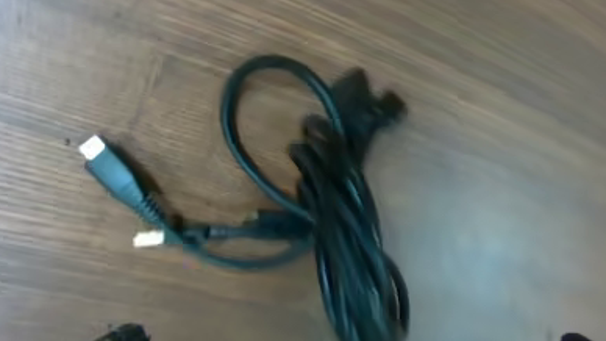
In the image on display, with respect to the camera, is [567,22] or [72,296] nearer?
[72,296]

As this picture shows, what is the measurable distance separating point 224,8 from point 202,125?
0.180ft

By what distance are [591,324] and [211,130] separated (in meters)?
0.30

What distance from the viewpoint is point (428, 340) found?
304mm

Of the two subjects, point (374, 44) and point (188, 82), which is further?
point (374, 44)

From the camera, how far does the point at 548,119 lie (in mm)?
300

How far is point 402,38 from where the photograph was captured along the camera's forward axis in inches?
10.38

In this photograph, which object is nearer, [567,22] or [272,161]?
[272,161]

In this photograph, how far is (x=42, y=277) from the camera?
0.24 metres

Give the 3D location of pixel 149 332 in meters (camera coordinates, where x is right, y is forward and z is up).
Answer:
(-0.074, 0.255, -0.079)

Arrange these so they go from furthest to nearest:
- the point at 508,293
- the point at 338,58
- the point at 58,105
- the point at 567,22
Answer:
1. the point at 508,293
2. the point at 567,22
3. the point at 338,58
4. the point at 58,105

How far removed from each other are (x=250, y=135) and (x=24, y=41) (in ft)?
0.33

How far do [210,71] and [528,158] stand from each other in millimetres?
196

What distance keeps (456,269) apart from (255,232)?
0.421 ft

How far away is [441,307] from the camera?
302mm

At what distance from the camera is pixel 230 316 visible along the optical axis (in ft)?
0.87

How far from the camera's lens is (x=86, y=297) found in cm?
24.4

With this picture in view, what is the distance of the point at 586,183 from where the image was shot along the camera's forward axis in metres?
0.32

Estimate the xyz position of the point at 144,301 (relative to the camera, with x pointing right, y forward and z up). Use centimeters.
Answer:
(-7.5, 25.2, -6.3)

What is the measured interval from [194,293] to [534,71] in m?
0.23

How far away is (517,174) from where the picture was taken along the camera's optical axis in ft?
0.98

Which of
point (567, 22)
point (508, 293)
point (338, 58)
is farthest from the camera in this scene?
point (508, 293)

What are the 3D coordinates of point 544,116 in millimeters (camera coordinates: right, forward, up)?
(149, 298, 33)
